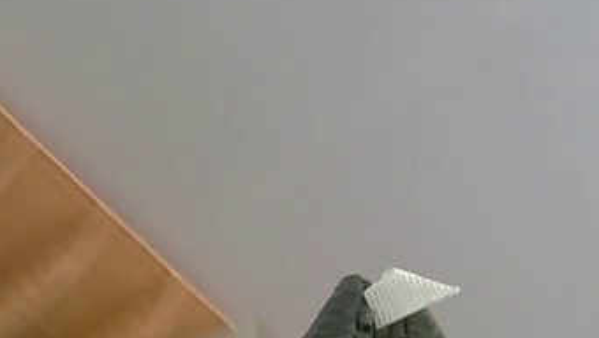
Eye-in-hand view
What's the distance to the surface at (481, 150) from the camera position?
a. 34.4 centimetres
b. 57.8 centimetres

b. 57.8 centimetres

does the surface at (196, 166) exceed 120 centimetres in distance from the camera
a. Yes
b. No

b. No

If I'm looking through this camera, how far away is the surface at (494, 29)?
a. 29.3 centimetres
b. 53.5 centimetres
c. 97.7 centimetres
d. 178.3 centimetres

b. 53.5 centimetres

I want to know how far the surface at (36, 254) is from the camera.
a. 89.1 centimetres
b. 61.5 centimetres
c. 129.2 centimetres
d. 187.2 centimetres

b. 61.5 centimetres

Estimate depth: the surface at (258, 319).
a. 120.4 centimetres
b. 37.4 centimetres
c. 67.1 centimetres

c. 67.1 centimetres

